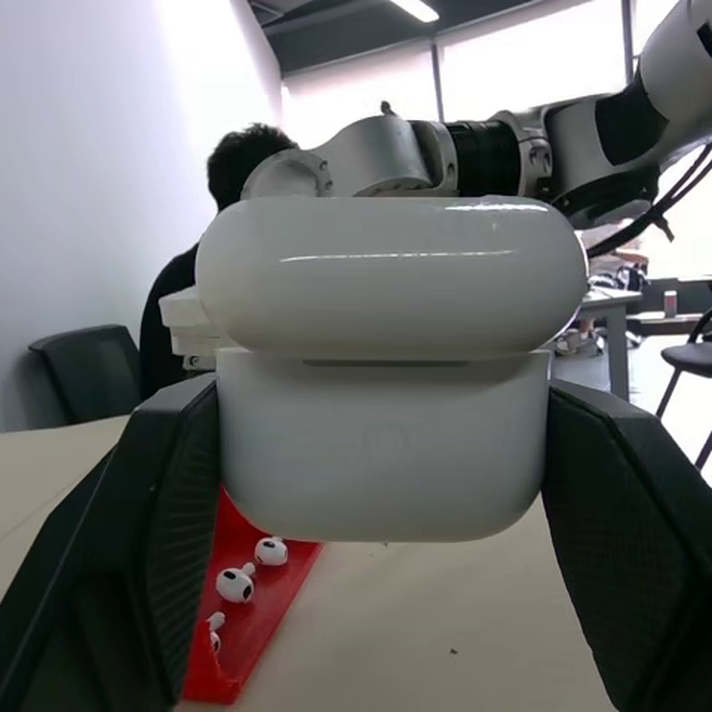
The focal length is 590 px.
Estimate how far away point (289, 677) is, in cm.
26.4
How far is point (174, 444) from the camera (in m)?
0.07
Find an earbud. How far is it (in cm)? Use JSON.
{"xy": [235, 585], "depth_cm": 29.3}
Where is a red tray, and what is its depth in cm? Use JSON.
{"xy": [217, 675], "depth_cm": 23.6}
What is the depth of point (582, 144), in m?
0.33
